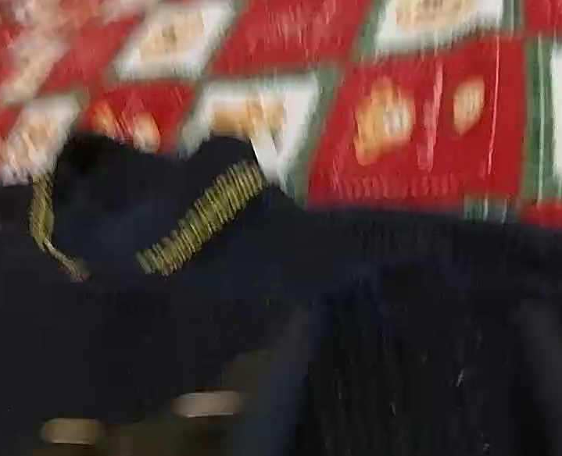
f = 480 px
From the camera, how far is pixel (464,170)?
182 millimeters
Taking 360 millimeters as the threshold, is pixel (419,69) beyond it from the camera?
no
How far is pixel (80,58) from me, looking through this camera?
389 millimeters
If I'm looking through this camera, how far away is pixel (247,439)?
72 millimeters
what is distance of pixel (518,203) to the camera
162 millimeters
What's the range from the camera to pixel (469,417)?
105 millimeters
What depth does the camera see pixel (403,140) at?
206 millimeters
